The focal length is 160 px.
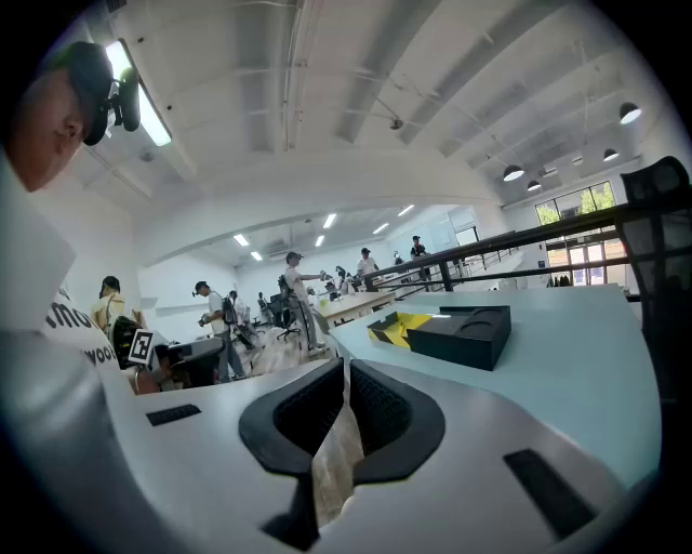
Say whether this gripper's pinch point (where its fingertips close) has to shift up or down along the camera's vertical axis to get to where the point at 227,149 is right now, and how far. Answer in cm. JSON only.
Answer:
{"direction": "up", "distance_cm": 206.0}

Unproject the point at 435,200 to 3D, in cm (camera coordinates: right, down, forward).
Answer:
(211.5, -183.7, 342.4)

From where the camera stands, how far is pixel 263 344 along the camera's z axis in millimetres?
3541

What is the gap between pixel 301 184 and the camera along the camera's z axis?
232.5 cm

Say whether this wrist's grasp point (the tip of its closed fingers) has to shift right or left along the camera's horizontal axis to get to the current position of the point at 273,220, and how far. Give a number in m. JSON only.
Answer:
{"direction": "left", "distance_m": 1.051}

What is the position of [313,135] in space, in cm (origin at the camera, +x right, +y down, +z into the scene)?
(-59.3, -247.9, 229.9)

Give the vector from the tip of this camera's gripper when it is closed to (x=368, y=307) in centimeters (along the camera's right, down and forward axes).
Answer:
(21.9, 25.3, 149.8)

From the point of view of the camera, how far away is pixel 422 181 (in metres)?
3.254

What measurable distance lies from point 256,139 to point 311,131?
3.025 feet

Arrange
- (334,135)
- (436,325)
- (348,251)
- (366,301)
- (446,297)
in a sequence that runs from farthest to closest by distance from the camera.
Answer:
(348,251)
(334,135)
(366,301)
(446,297)
(436,325)

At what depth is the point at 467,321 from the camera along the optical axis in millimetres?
369

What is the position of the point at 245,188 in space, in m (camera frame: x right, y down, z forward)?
(-1.520, -1.334, 2.053)

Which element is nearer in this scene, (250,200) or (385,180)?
(250,200)

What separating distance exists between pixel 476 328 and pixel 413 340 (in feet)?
0.615

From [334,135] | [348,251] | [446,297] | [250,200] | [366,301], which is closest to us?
[446,297]

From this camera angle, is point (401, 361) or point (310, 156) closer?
point (401, 361)

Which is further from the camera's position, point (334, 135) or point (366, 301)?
point (334, 135)

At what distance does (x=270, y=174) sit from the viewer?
7.149 ft

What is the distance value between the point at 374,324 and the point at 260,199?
2.407m

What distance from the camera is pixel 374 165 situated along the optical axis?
2.838 m

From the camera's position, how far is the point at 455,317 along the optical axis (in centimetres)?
44.1

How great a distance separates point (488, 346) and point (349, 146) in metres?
3.612

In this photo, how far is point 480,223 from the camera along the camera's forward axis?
4.097 meters

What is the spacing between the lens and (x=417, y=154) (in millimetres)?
3283

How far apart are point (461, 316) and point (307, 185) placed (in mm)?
2674

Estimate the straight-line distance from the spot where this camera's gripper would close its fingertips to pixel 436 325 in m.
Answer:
0.437

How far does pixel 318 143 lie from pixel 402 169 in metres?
1.845
